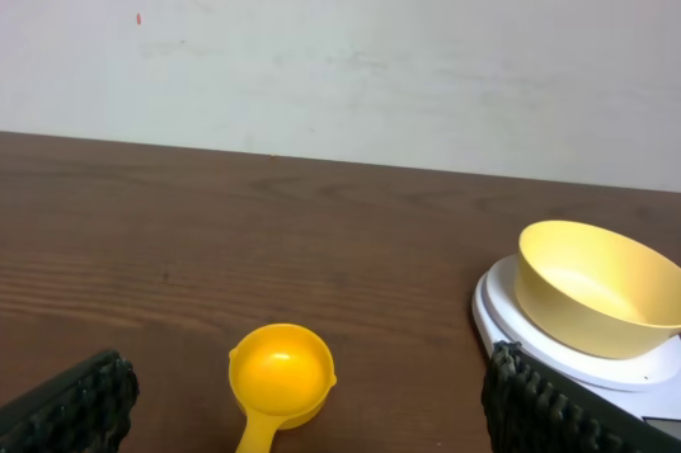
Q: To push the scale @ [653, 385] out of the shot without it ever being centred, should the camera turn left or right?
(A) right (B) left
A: (B)
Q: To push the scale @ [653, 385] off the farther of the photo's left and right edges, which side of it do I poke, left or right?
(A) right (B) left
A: (A)
